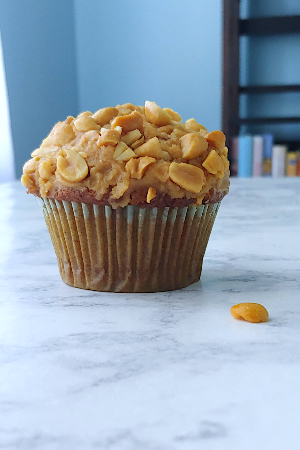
### How far back from the lens is the single peanut on counter at pixel (249, 312)?
255 mm or so.

### longest dimension the peanut piece at pixel (187, 176)
I make the peanut piece at pixel (187, 176) about 13 mm.

### How long is the single peanut on counter at pixel (249, 312) in reality?
It's 13 mm long.

### What's the end-to-end length of the peanut butter frosting?
I'd put the peanut butter frosting at 71 mm.

### What width must the gripper clear to close on the cupcake at pixel (129, 196)?
About 69 mm.

